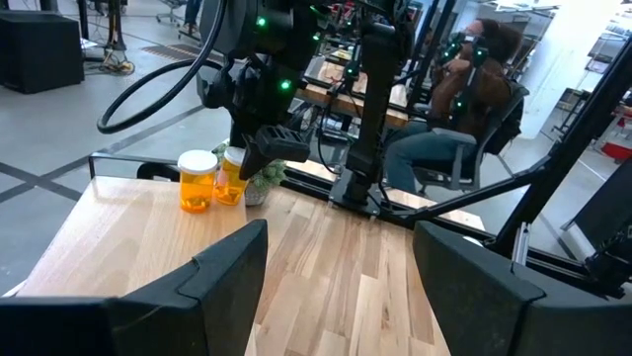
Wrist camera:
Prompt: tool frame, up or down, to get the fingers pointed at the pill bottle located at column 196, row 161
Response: Down.

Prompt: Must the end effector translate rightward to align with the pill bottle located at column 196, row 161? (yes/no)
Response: No.

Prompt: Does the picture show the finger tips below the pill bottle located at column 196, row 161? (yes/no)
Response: Yes.

